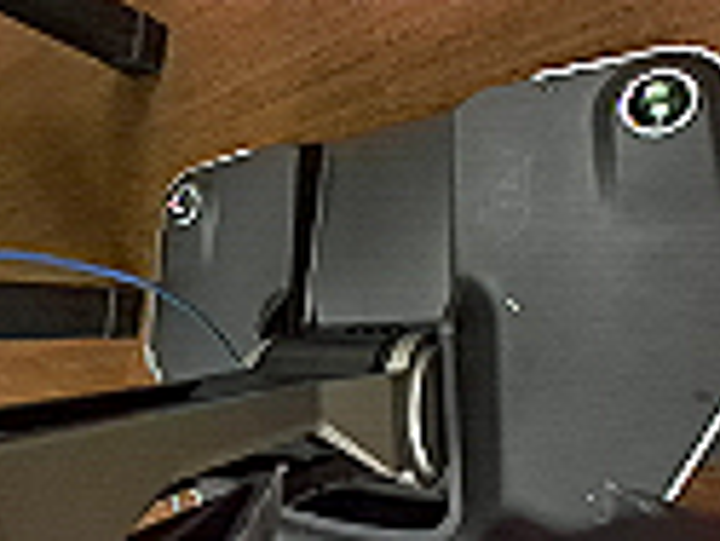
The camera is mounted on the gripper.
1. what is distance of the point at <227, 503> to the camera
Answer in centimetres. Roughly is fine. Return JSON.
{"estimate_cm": 12}
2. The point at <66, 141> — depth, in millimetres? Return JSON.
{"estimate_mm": 1049}
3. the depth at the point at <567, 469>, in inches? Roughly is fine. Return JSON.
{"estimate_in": 16}
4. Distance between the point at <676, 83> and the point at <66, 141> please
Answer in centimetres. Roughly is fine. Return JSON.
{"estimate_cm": 106}
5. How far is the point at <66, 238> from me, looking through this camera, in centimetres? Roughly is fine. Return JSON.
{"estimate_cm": 102}
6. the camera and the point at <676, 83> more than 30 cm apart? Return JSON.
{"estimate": true}
